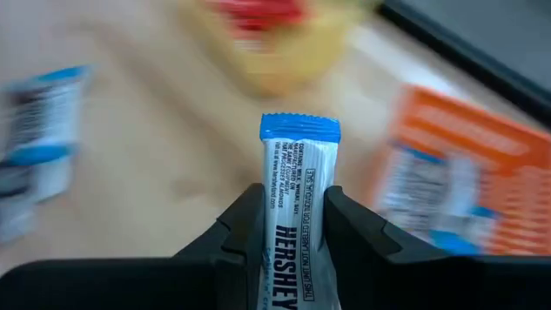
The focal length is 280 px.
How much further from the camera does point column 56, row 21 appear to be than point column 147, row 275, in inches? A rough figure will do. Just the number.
10

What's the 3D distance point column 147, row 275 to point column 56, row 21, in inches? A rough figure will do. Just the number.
15

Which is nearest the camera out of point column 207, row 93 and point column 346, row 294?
point column 346, row 294

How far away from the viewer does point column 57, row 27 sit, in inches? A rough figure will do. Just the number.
11

